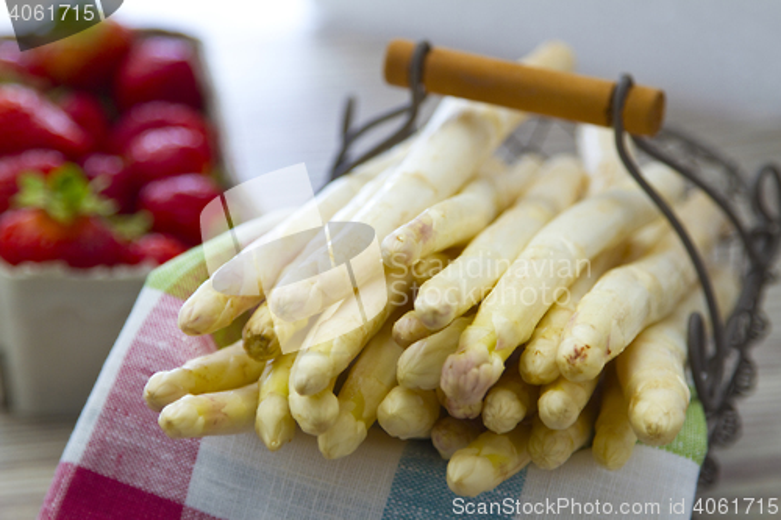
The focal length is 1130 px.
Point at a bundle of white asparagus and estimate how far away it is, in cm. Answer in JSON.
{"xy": [467, 311], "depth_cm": 40.2}
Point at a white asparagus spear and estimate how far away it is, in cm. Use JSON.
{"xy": [413, 188], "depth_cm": 43.5}
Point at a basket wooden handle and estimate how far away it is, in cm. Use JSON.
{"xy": [525, 86], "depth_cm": 47.2}
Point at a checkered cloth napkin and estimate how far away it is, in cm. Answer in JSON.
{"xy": [297, 473], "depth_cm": 40.7}
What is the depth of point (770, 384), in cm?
58.0
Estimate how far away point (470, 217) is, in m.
0.436
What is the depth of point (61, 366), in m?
0.512
